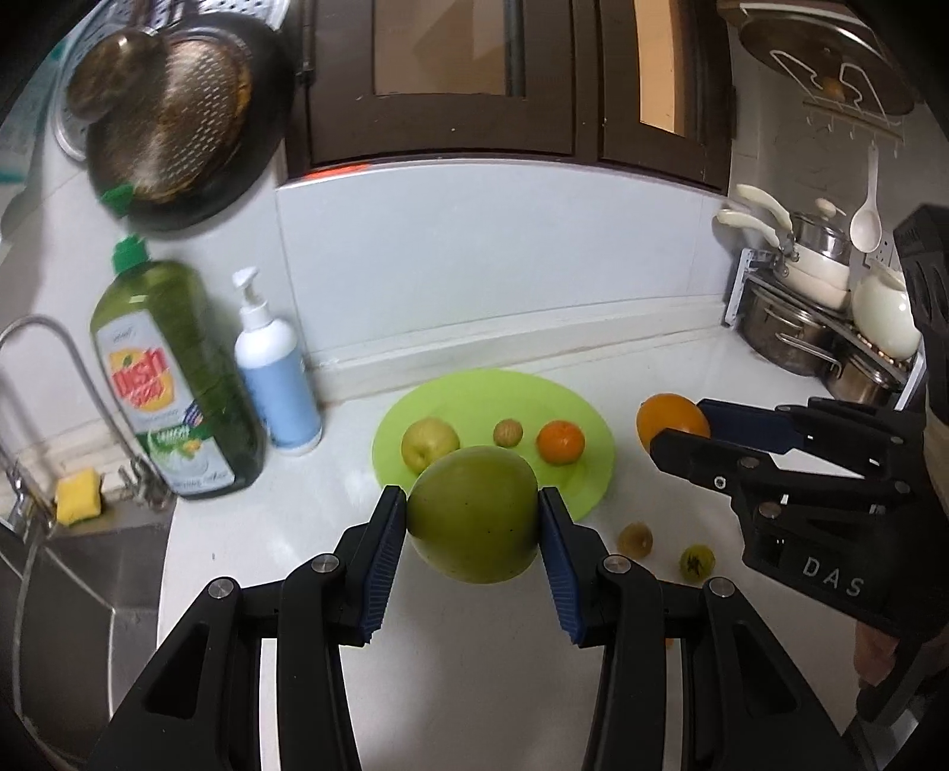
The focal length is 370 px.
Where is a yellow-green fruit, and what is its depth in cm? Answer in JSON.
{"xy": [473, 523], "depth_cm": 10.0}
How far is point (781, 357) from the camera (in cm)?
46.4
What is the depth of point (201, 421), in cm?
24.2
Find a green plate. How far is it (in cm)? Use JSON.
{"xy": [473, 400], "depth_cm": 39.3}
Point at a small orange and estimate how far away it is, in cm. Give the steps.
Location: (561, 443)
Opposite edges: (535, 442), (585, 442)
Size in the image = 585 - 535 = 50 px
Physical size ≈ 4.3 cm
Depth = focal length × physical size / size in the image = 370 × 4.3 / 50 = 31.8 cm
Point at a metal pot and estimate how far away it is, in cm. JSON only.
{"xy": [779, 330], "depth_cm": 44.4}
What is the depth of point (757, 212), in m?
0.446
